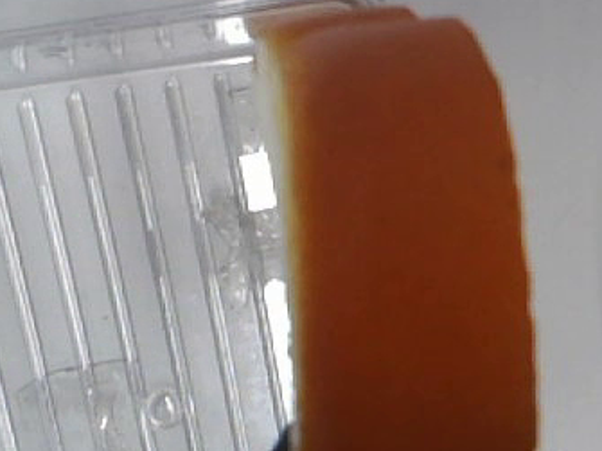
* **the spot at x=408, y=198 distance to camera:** 71 millimeters
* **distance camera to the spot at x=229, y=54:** 206 millimeters
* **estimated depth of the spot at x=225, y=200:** 212 millimeters
